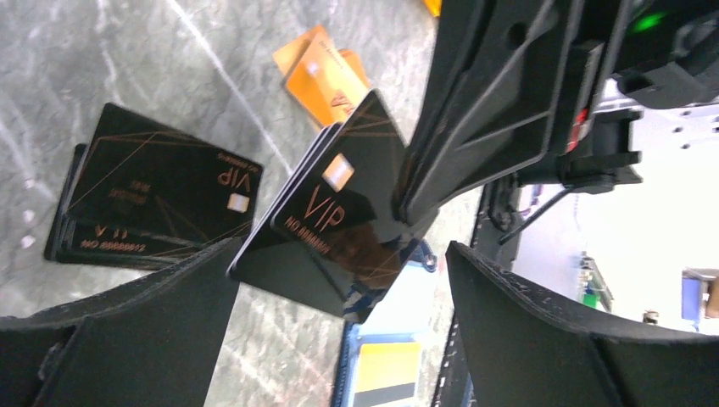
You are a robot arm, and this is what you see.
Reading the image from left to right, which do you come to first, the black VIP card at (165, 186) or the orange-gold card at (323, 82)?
The black VIP card.
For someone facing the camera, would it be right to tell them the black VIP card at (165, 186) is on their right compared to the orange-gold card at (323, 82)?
Yes.
